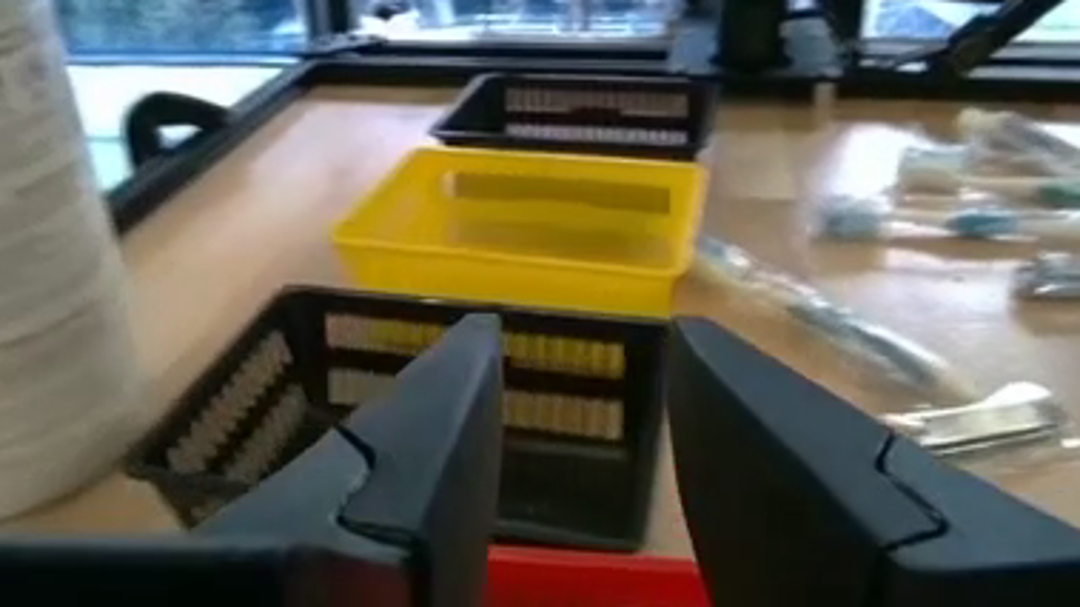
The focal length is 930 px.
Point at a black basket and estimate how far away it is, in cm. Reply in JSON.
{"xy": [522, 112], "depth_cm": 61.2}
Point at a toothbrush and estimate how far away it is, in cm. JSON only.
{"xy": [850, 218], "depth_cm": 49.8}
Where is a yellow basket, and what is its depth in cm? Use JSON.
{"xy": [534, 229], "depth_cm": 47.5}
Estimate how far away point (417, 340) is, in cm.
34.4
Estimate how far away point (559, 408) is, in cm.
33.5
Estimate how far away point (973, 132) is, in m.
0.588
